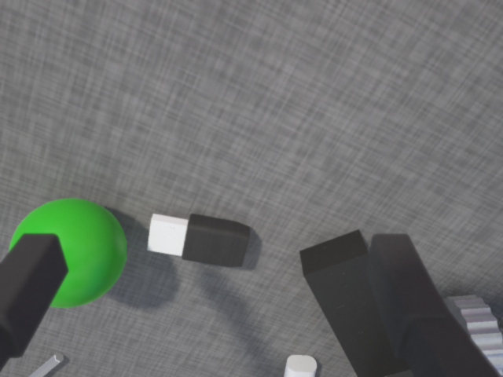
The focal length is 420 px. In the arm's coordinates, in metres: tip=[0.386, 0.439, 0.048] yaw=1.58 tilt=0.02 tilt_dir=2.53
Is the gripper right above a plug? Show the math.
Plug: at (200, 239)
Going straight down, the gripper lands at: (226, 153)
Gap right in the picture ≈ -0.012 m
Gap up in the picture ≈ -0.035 m
Picture right, in the arm's axes = (cos(yaw), sin(yaw)) = (cos(1.58), sin(1.58)) = (-0.009, 1.000)
Picture up, in the arm's axes = (-sin(yaw), cos(yaw)) = (-1.000, -0.009)
Move = gap right · picture right + gap up · picture up = -0.012 · (-0.009, 1.000) + (-0.035) · (-1.000, -0.009) = (0.035, -0.012) m
Goal = tip + move = (0.386, 0.439) + (0.035, -0.012) = (0.421, 0.427) m
Distance to move = √(0.035² + (-0.012)²) = 0.037 m
Lined up (within 0.02 m)? 0.037 ≥ 0.02, so no
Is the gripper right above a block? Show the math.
Block: at (350, 303)
Going straight down, the gripper lands at: (226, 153)
Gap right in the picture ≈ 0.054 m
Gap up in the picture ≈ -0.068 m
Picture right, in the arm's axes = (cos(yaw), sin(yaw)) = (cos(1.58), sin(1.58)) = (-0.009, 1.000)
Picture up, in the arm's axes = (-sin(yaw), cos(yaw)) = (-1.000, -0.009)
Move = gap right · picture right + gap up · picture up = 0.054 · (-0.009, 1.000) + (-0.068) · (-1.000, -0.009) = (0.068, 0.055) m
Goal = tip + move = (0.386, 0.439) + (0.068, 0.055) = (0.454, 0.494) m
Distance to move = √(0.068² + 0.055²) = 0.087 m
Lined up (within 0.02 m)? 0.087 ≥ 0.02, so no
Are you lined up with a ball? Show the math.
Ball: at (82, 247)
Going straight down, the gripper lands at: (226, 153)
Gap right in the picture ≈ -0.051 m
Gap up in the picture ≈ -0.021 m
Picture right, in the arm's axes = (cos(yaw), sin(yaw)) = (cos(1.58), sin(1.58)) = (-0.009, 1.000)
Picture up, in the arm's axes = (-sin(yaw), cos(yaw)) = (-1.000, -0.009)
Move = gap right · picture right + gap up · picture up = -0.051 · (-0.009, 1.000) + (-0.021) · (-1.000, -0.009) = (0.021, -0.051) m
Goal = tip + move = (0.386, 0.439) + (0.021, -0.051) = (0.407, 0.388) m
Distance to move = √(0.021² + (-0.051)²) = 0.055 m
Lined up (within 0.02 m)? 0.055 ≥ 0.02, so no
